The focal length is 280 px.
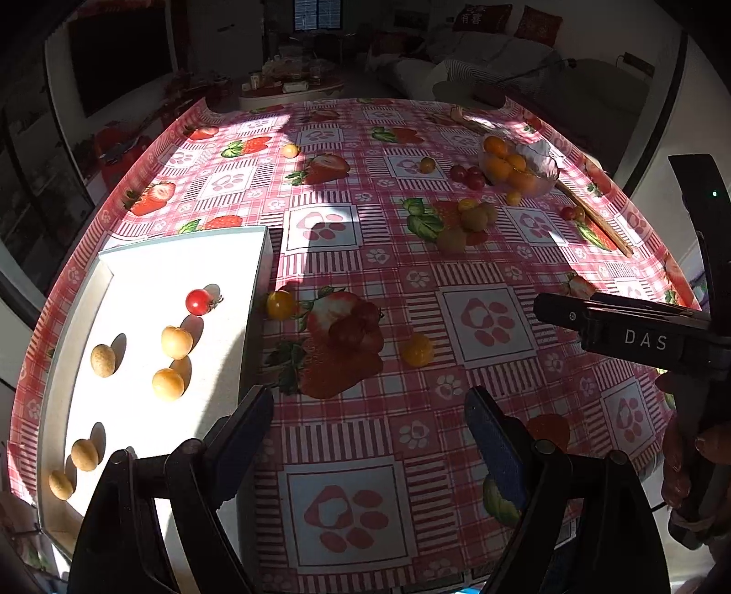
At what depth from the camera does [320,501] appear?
135 mm

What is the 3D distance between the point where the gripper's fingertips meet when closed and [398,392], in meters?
0.052

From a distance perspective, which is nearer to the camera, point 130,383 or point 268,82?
point 130,383

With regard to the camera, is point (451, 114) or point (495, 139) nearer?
point (495, 139)

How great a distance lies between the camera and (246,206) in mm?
276

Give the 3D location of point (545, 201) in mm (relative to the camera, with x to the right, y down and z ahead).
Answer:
(253, -159, 323)

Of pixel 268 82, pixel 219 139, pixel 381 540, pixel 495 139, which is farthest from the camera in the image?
pixel 268 82

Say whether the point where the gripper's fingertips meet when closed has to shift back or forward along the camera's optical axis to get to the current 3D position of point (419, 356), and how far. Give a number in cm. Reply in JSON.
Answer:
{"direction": "forward", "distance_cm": 4.9}

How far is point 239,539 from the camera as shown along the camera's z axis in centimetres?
9.0

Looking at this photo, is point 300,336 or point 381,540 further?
point 300,336

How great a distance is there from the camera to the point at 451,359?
19.0cm

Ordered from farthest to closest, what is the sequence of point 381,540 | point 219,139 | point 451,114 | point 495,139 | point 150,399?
point 451,114
point 219,139
point 495,139
point 150,399
point 381,540

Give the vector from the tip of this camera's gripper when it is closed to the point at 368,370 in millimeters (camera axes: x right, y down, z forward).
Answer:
(0, 4, 52)

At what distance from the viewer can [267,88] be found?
1.250 metres

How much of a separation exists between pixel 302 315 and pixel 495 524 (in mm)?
197

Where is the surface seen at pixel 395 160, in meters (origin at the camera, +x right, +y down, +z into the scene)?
(0.037, -0.207, 0.344)

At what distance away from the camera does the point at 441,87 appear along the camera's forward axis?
1.054m

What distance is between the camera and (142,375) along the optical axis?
161mm

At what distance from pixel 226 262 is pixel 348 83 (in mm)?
3258

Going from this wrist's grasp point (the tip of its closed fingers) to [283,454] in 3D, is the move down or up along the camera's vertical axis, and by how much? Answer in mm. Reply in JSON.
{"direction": "down", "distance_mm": 51}

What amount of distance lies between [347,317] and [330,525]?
0.132m

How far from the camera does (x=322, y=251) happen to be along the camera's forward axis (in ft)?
0.786

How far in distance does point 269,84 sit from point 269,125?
145.8 cm

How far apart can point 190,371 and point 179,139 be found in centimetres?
47.3

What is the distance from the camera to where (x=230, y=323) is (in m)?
0.192

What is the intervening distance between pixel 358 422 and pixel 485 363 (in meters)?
0.098

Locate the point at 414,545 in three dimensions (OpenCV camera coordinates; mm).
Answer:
(27, 135, 120)
